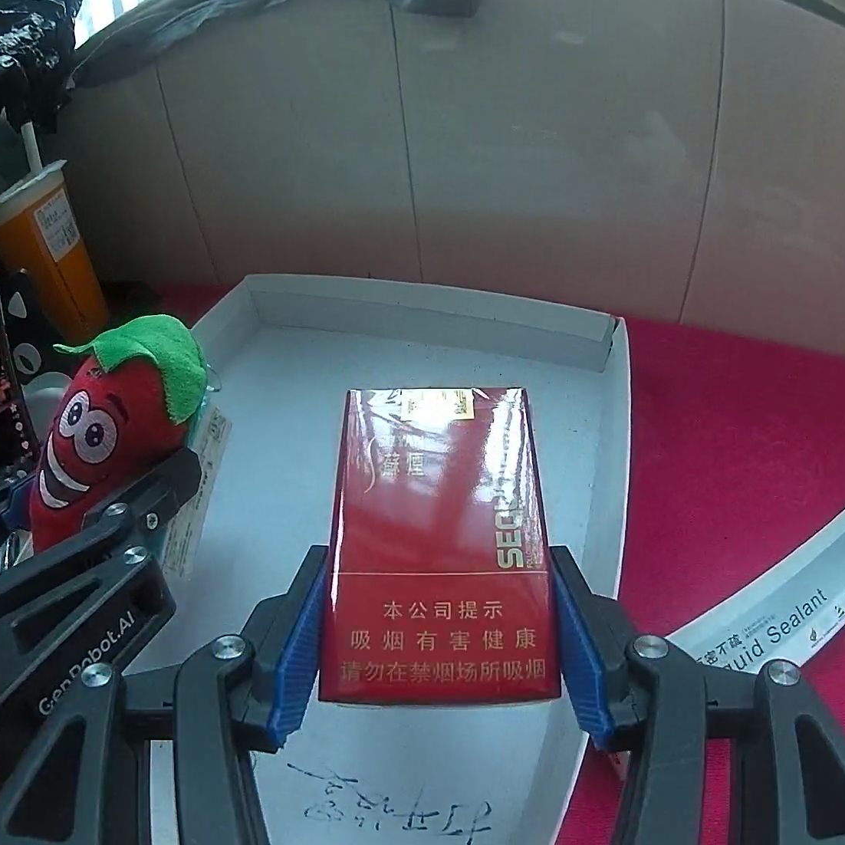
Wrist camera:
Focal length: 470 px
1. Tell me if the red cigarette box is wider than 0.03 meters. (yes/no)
Yes.
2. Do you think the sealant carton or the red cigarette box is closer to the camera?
The red cigarette box.
